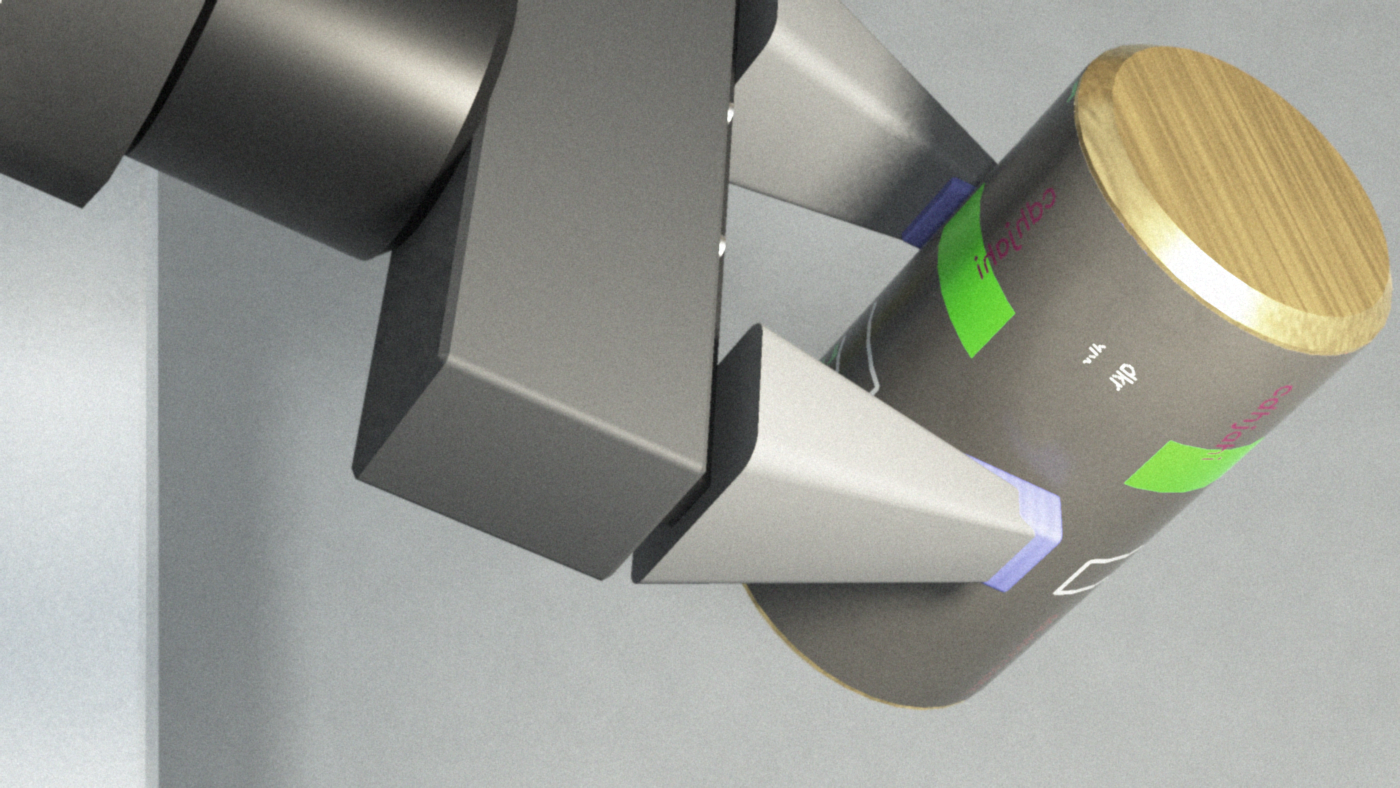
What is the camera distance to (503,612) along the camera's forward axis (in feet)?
5.073

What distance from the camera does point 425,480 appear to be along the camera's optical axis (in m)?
0.418

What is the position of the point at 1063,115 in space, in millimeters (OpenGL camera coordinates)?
(60, 46, -455)

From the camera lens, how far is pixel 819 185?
51.2 cm

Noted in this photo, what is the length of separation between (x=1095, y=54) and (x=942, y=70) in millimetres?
99

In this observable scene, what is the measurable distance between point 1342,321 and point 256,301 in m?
1.254

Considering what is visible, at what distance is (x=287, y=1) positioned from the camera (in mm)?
419

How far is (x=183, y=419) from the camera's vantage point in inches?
63.13

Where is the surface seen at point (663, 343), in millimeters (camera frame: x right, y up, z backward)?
(-6, 8, -426)

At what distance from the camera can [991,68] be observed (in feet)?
5.725

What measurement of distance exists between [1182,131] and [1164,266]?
0.102 ft

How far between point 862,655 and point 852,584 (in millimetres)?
16

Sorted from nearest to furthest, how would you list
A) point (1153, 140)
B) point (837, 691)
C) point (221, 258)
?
point (1153, 140)
point (837, 691)
point (221, 258)

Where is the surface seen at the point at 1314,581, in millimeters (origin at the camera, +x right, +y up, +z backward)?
(350, -107, -1568)

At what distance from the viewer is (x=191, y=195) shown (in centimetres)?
168.2

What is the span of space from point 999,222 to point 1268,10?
1367mm

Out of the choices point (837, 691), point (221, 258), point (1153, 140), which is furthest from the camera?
point (221, 258)

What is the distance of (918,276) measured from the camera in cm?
48.2

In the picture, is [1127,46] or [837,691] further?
[837,691]

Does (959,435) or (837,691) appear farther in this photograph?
(837,691)

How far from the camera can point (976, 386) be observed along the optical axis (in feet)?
1.526

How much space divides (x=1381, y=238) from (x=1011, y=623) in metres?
0.095

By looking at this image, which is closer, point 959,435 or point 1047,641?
point 959,435
